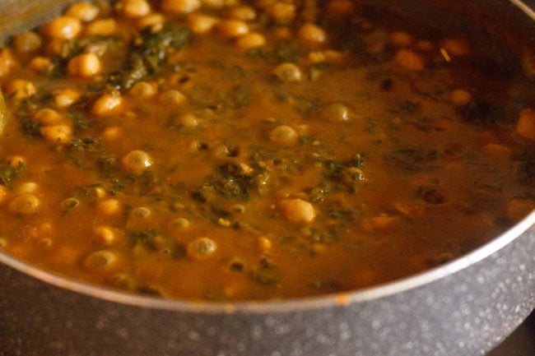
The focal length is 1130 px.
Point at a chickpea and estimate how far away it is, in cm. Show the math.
Position in the image: (297, 210)
Endpoints: (279, 205), (315, 216)
Apparent size = √((315 - 279)² + (216 - 205)²) = 38 px
Actual size ≈ 1.2 cm
Distance = focal length × actual size / apparent size = 1130 × 1.2 / 38 = 35.7 cm
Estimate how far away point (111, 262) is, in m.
0.34
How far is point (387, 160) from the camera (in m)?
0.38
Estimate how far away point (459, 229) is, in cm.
35.9
